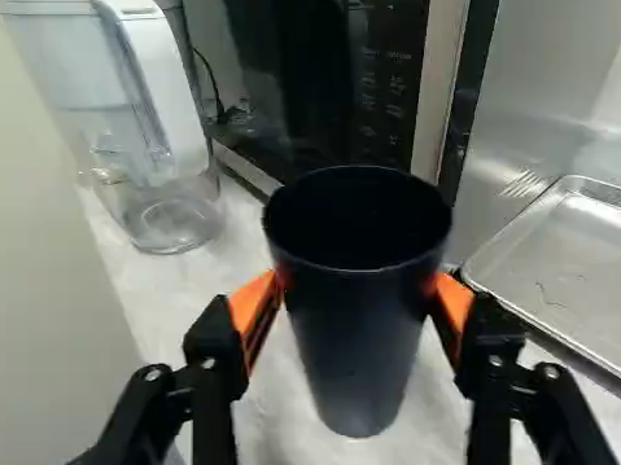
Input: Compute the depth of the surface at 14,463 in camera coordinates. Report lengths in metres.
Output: About 0.860 m.
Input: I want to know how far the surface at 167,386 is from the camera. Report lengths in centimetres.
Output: About 12.3 cm.
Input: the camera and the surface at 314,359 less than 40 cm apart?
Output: Yes.
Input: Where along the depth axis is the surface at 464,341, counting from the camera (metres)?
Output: About 0.121 m.
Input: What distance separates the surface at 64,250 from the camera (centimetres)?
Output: About 72.0 cm.
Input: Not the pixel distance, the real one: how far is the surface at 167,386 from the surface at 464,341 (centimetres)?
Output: About 11.5 cm.
